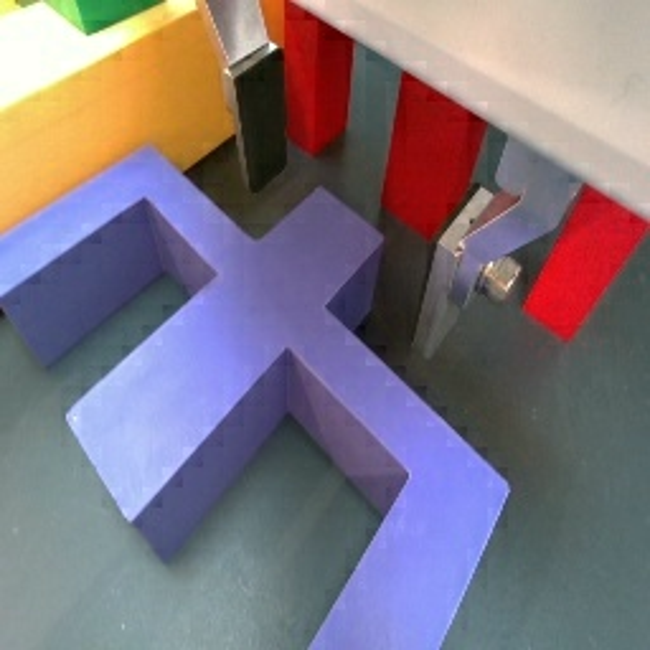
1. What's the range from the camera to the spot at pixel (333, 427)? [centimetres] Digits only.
11.8
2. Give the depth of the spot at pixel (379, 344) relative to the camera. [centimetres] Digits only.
15.4
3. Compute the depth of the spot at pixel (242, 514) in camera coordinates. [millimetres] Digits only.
122
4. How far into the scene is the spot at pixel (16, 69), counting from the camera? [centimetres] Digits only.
13.4
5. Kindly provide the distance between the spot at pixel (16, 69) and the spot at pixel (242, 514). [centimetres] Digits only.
13.5
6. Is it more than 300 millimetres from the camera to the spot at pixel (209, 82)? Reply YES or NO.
NO
